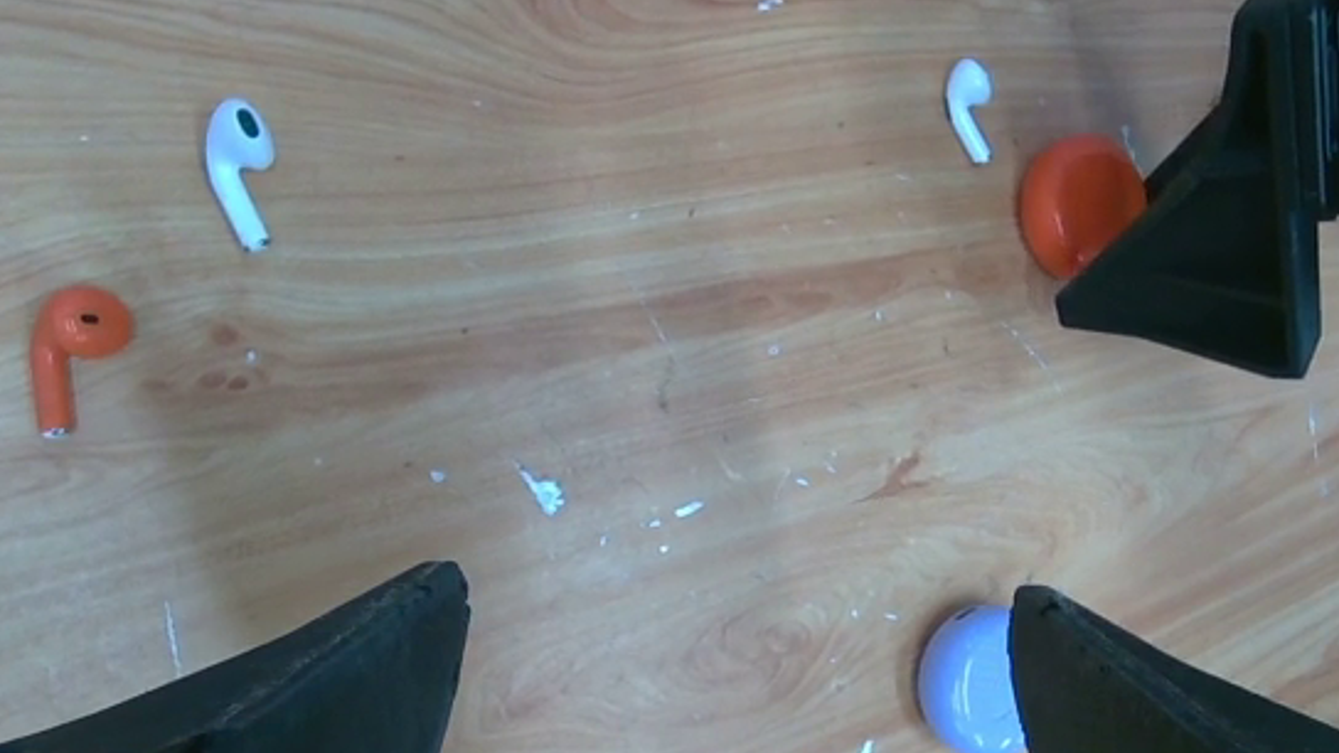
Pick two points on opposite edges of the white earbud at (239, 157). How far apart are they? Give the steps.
Actual span ~ 2.9 cm
Opposite edges: (235, 231), (243, 101)
Apparent span = sqrt((243 - 235)**2 + (231 - 101)**2) = 130 px
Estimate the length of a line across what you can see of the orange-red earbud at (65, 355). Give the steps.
Actual span ~ 2.8 cm
Opposite edges: (35, 403), (107, 291)
Apparent span = sqrt((107 - 35)**2 + (403 - 291)**2) = 133 px
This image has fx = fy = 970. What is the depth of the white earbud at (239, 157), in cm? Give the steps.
Depth = focal length * actual span / apparent span = 970 * 2.9 / 130 = 21.6 cm
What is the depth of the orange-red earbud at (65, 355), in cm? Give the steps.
Depth = focal length * actual span / apparent span = 970 * 2.8 / 133 = 20.4 cm
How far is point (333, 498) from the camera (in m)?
0.233
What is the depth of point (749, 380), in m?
0.284
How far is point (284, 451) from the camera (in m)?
0.228
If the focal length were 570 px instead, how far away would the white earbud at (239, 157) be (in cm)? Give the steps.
Depth = focal length * actual span / apparent span = 570 * 2.9 / 130 = 12.7 cm
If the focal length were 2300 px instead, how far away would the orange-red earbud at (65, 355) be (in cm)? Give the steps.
Depth = focal length * actual span / apparent span = 2300 * 2.8 / 133 = 48.4 cm
